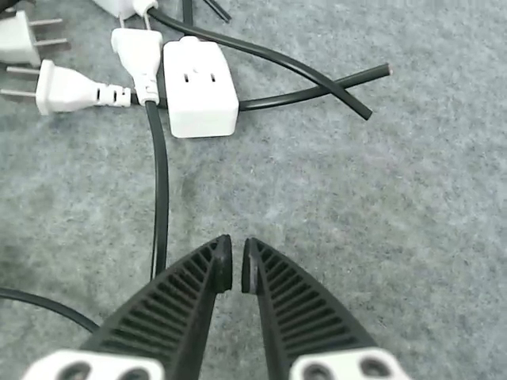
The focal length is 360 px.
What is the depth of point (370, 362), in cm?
7.6
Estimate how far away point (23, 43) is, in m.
0.16
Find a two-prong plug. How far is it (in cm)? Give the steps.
Pixel: (64, 90)
Edge pixels: (59, 112), (74, 70)
Apparent span = sqrt((74 - 59)^2 + (112 - 70)^2) = 45 px
Physical span ≈ 2.1 cm
Depth = focal length * physical span / apparent span = 360 * 2.1 / 45 = 16.8 cm
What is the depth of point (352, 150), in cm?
19.5
